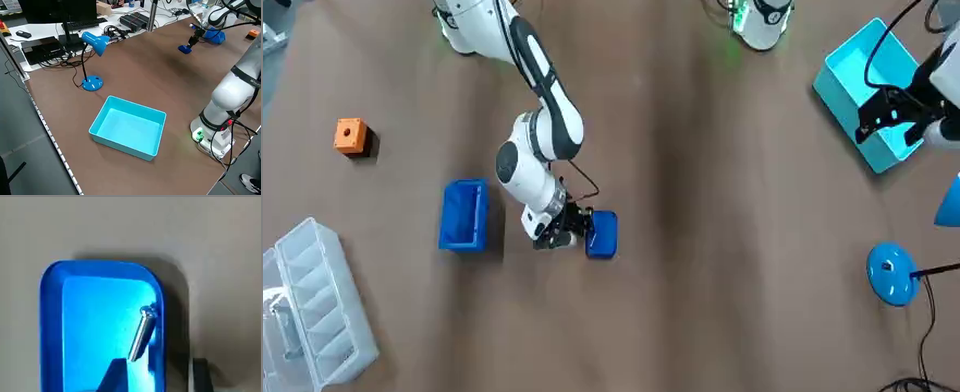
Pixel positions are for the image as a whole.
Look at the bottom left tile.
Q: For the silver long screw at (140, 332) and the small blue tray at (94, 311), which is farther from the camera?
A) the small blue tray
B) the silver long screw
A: A
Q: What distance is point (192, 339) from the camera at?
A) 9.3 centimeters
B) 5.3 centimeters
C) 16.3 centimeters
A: C
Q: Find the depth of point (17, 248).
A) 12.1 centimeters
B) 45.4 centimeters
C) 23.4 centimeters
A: C
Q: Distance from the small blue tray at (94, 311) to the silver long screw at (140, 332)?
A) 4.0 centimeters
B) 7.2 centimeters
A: A
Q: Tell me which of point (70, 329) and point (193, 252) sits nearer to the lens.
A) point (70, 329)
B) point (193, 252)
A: B
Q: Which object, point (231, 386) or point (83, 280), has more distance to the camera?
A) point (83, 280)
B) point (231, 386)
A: A
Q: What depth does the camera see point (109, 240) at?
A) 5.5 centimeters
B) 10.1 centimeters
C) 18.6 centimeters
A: C
